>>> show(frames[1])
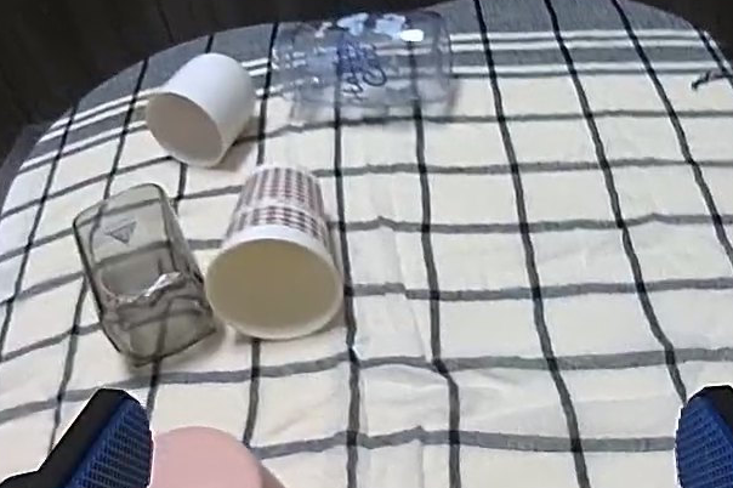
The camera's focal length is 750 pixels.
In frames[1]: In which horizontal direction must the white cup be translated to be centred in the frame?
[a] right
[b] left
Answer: a
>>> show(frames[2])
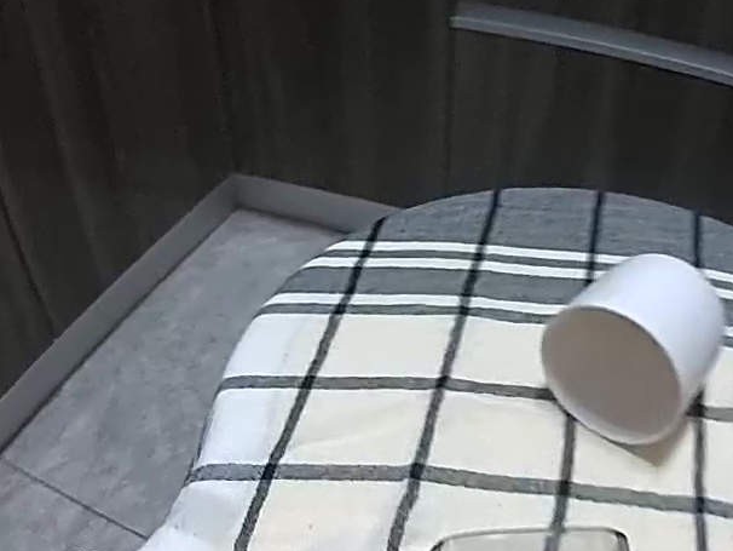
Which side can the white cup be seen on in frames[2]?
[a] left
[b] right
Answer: b
